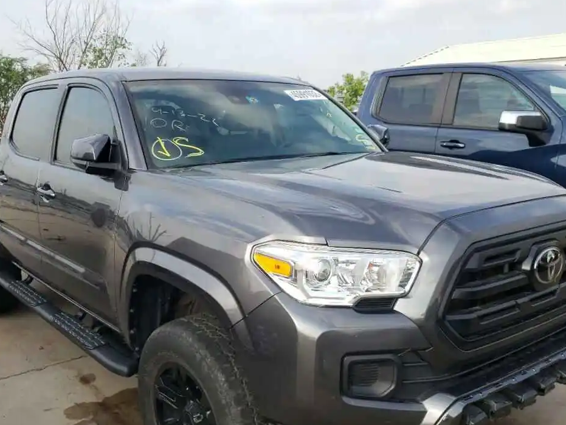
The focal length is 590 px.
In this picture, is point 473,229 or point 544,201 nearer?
point 473,229

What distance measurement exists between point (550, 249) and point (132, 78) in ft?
7.39

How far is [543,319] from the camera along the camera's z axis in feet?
7.42

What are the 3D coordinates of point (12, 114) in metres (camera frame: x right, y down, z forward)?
(-1.99, -0.72, 4.44)

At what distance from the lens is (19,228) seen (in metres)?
3.90

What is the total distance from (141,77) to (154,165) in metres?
0.71

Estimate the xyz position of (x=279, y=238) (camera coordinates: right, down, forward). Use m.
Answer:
(-0.01, 0.09, 2.01)

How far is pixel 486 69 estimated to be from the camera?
538cm

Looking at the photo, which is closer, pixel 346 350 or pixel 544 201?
pixel 346 350

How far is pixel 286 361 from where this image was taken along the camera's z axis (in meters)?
1.91

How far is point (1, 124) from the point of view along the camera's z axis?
1682 cm

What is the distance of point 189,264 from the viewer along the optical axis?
2.26m

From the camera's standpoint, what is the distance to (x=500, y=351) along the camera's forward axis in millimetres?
2137

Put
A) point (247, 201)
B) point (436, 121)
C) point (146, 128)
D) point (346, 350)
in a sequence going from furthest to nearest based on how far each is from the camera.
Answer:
1. point (436, 121)
2. point (146, 128)
3. point (247, 201)
4. point (346, 350)

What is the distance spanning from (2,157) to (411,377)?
11.4 feet

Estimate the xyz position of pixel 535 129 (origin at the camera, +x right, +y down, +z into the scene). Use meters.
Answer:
(2.05, -0.67, 4.77)

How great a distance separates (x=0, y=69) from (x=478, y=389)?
60.7ft

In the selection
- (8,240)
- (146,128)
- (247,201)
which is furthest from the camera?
(8,240)

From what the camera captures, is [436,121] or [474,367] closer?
[474,367]

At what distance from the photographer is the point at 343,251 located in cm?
196

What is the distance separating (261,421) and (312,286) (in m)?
0.54

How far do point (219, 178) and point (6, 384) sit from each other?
2196 mm

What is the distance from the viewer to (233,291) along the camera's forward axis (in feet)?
6.77
